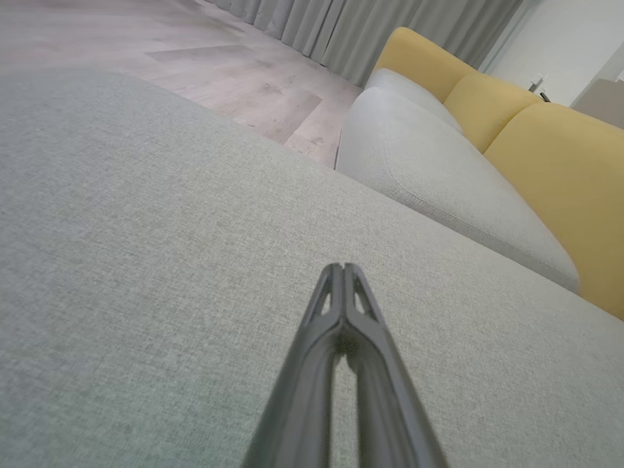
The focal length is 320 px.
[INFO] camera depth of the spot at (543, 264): 62.6 cm
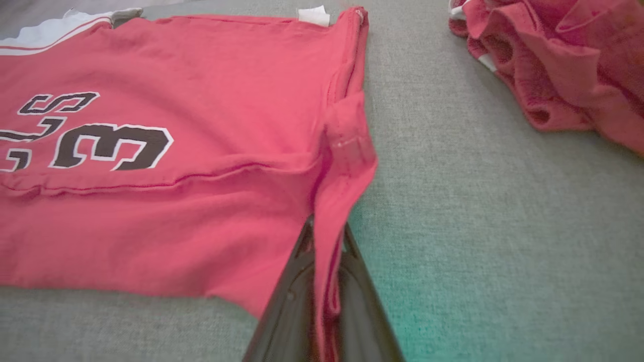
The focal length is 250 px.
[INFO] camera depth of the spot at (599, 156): 14.5 cm
